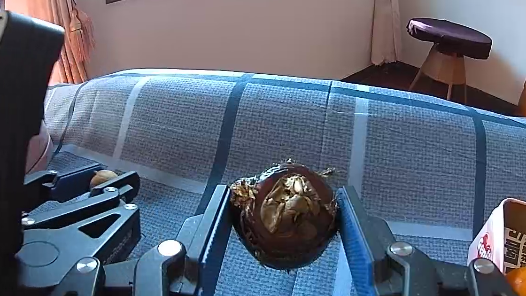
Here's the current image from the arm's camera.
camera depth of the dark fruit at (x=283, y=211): 10 cm
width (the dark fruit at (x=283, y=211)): 4 cm
